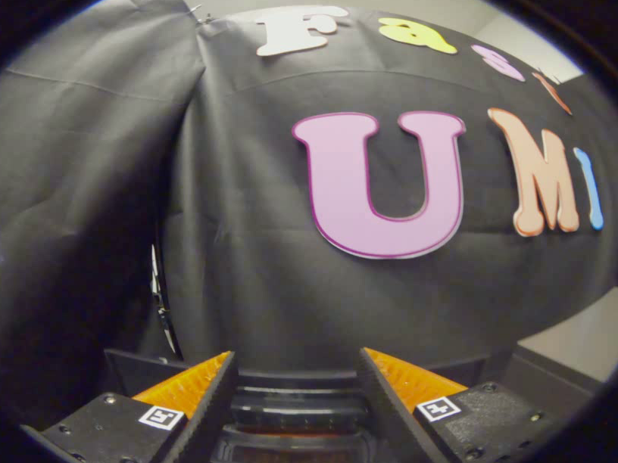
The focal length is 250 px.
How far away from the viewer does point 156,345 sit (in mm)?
310

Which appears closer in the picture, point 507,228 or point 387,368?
point 387,368

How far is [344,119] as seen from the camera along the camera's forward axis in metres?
0.407

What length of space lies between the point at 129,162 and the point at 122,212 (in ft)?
0.257

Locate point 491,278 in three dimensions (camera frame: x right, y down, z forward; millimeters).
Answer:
(337, 89, 358)

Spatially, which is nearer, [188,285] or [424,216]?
[188,285]

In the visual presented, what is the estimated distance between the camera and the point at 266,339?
0.406 meters

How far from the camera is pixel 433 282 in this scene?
38.2 centimetres

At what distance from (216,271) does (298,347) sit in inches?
8.49

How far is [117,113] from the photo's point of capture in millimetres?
223

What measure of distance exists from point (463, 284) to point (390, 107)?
39.1 cm

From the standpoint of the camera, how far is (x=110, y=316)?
23.8cm

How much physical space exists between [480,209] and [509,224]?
75mm

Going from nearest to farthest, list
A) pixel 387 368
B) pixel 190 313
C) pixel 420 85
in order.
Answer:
1. pixel 387 368
2. pixel 190 313
3. pixel 420 85

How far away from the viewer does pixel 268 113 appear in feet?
1.472

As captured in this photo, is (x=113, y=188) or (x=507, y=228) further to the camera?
(x=507, y=228)

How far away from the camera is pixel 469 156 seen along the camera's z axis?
36.3cm

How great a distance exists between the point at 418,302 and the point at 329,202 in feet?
0.824

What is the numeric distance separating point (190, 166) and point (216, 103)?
8.92 inches

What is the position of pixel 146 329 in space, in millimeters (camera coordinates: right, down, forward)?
(-264, 176, 308)

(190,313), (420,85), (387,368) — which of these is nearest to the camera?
(387,368)

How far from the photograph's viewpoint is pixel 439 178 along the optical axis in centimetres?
37.3

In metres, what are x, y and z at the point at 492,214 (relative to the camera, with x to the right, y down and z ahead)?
(0.331, -0.044, 0.357)
